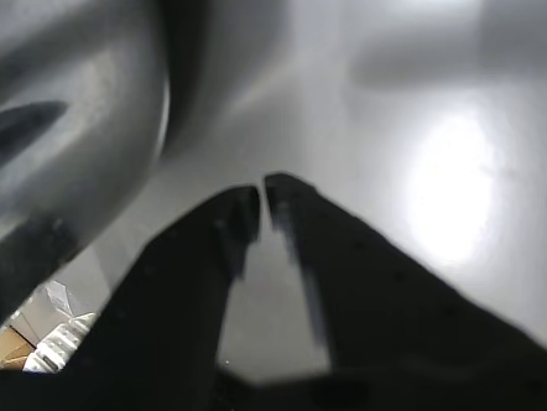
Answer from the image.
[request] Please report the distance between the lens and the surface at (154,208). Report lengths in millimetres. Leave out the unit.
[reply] 233
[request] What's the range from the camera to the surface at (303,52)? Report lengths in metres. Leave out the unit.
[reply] 0.139
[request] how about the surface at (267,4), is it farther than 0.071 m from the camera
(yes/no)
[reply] yes
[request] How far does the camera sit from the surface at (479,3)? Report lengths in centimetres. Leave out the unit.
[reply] 10.2
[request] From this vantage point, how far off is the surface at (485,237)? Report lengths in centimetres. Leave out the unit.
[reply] 14.0
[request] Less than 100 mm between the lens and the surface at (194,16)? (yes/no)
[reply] no
